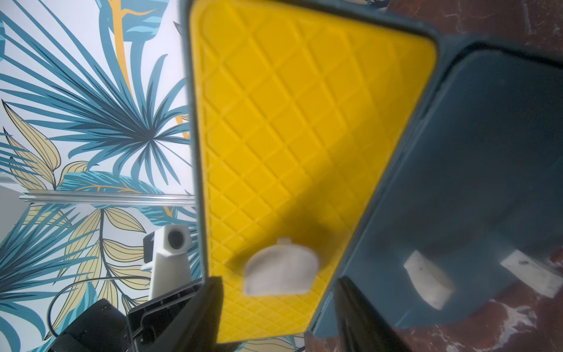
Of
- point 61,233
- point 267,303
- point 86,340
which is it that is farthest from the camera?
point 61,233

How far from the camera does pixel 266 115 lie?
62mm

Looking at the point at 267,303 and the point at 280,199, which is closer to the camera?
the point at 280,199

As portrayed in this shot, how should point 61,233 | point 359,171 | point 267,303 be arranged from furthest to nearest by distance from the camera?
1. point 61,233
2. point 267,303
3. point 359,171

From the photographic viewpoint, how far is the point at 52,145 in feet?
1.786

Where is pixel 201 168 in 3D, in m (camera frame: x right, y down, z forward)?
(-0.027, -0.002, 0.071)

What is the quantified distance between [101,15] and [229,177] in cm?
45.6

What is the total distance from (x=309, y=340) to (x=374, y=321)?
60.7 cm

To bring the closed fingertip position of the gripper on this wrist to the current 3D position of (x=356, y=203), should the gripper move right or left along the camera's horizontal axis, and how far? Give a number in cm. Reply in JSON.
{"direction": "right", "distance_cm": 3.5}

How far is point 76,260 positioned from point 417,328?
2.940 ft

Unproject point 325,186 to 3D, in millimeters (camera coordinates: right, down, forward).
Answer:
(20, 5, 80)

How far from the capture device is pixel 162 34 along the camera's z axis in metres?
0.358

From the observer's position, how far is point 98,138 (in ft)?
1.769

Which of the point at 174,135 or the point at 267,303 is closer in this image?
the point at 267,303

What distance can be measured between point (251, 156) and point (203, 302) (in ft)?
0.182

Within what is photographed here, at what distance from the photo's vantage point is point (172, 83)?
1.416 feet

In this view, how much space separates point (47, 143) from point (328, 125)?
0.799m

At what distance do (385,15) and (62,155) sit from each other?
83.9cm

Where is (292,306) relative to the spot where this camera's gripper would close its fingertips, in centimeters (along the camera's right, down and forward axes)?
(1.0, 2.7, 2.9)

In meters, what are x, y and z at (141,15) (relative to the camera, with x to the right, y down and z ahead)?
(-0.229, -0.250, 0.336)

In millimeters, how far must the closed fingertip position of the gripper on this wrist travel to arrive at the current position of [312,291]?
34

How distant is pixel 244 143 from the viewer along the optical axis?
0.067 metres

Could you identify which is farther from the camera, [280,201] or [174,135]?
[174,135]

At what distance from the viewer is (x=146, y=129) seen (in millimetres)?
523

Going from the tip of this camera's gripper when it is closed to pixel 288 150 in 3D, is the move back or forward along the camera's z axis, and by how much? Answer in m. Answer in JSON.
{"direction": "back", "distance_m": 0.026}

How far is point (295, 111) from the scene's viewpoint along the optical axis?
0.205 feet

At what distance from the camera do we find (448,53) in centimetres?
5.9
